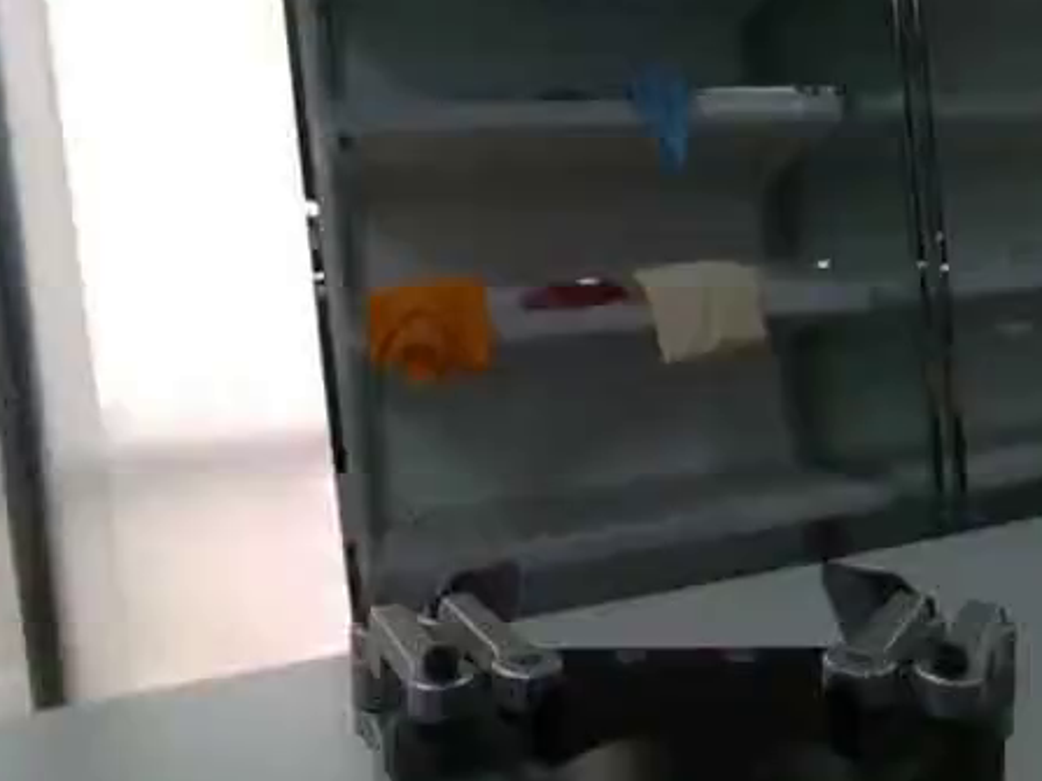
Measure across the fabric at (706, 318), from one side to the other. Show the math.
True size ~ 15.5 cm
Edge pixels: (695, 261), (713, 353)
Apparent size = sqrt((713 - 695)**2 + (353 - 261)**2) = 94 px
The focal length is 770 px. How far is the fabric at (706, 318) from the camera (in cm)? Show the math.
Depth = focal length * true size / apparent size = 770 * 15.5 / 94 = 127.0 cm
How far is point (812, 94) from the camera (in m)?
1.456
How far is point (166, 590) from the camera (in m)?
1.601
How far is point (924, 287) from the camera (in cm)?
125.7
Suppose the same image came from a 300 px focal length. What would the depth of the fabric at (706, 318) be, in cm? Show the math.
Depth = focal length * true size / apparent size = 300 * 15.5 / 94 = 49.5 cm
